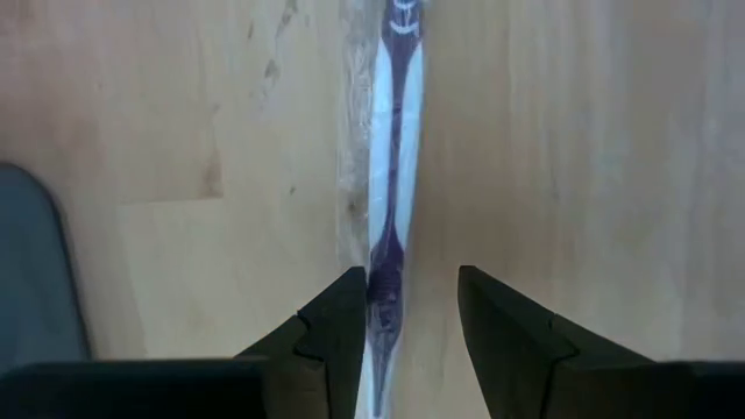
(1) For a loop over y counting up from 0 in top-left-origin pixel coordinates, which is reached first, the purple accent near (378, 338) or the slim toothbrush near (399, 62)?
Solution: the slim toothbrush
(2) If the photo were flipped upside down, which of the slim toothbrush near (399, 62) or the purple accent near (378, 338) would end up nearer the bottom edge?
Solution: the slim toothbrush
